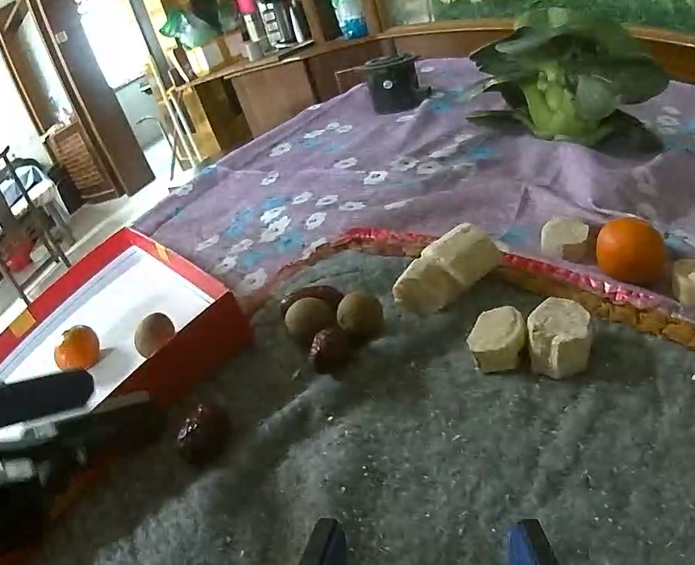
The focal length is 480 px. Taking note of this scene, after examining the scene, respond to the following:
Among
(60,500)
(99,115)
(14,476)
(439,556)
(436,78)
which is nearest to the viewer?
(14,476)

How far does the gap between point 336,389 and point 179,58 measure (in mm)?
2111

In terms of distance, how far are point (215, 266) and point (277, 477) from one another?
0.21 meters

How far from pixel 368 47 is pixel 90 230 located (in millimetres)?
2753

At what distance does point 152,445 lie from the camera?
21.0cm

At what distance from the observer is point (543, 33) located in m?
0.30

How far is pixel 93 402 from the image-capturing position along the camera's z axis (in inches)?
9.94

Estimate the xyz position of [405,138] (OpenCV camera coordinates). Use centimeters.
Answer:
(5.0, -13.9, 44.2)

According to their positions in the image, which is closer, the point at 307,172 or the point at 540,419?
the point at 540,419

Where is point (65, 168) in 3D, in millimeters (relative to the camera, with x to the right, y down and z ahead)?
(-2658, -1250, 3919)

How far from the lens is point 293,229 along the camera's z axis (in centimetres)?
34.9

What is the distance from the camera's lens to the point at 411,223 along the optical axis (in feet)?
0.98

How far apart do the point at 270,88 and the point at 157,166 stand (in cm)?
259.6

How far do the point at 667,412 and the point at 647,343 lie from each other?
0.114 ft

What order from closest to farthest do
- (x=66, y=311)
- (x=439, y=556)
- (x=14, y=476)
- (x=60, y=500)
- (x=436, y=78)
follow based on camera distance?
(x=14, y=476) → (x=439, y=556) → (x=60, y=500) → (x=66, y=311) → (x=436, y=78)

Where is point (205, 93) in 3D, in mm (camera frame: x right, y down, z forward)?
(-673, -912, 2068)

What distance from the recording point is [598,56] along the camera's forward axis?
0.969ft

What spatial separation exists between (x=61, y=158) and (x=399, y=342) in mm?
4732

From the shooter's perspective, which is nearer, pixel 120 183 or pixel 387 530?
pixel 387 530

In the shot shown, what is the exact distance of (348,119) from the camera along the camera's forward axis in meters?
0.55

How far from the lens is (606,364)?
169mm

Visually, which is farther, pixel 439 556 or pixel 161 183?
pixel 161 183

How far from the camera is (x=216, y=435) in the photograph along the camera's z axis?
0.20 m
